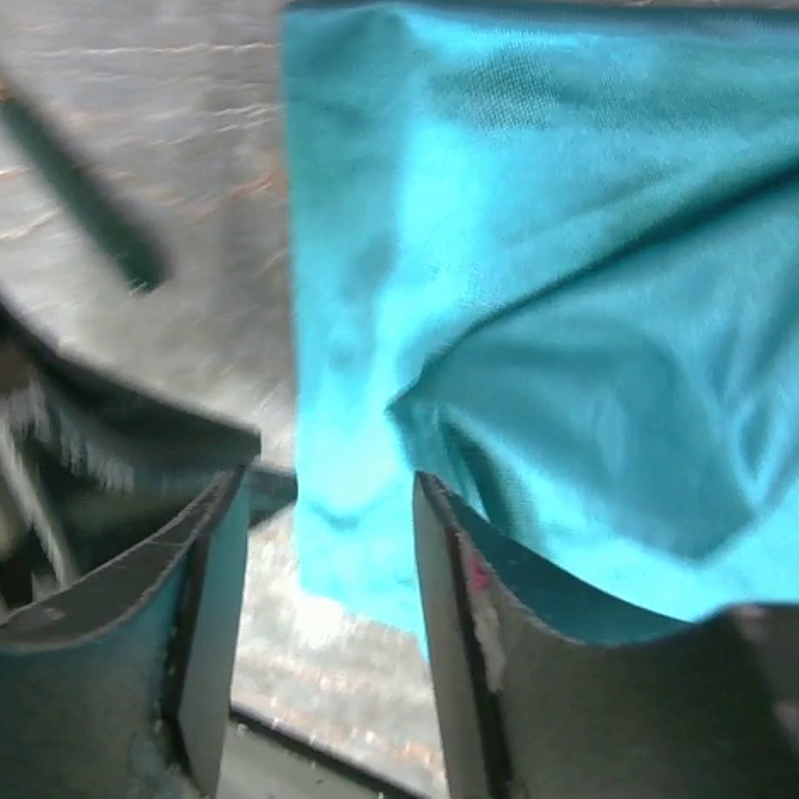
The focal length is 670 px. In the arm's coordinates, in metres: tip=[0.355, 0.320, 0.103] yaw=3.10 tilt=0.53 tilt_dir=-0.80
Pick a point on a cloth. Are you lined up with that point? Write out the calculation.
Cloth: pixel (590, 232)
Where the gripper would land: (437, 331)
Gap right in the picture ≈ 0.041 m
Gap up in the picture ≈ 0.039 m
Picture right, in the arm's axes = (cos(yaw), sin(yaw)) = (cos(3.10), sin(3.10)) = (-0.999, 0.042)
Picture up, in the arm's axes = (-sin(yaw), cos(yaw)) = (-0.042, -0.999)
Move = gap right × picture right + gap up × picture up = 0.041 × (-0.999, 0.042) + 0.039 × (-0.042, -0.999) = (-0.043, -0.037) m
Goal = tip + move = (0.355, 0.320) + (-0.043, -0.037) = (0.312, 0.283) m
Distance to move = √((-0.043)² + (-0.037)²) = 0.057 m
Lined up (within 0.02 m)? 0.057 ≥ 0.02, so no
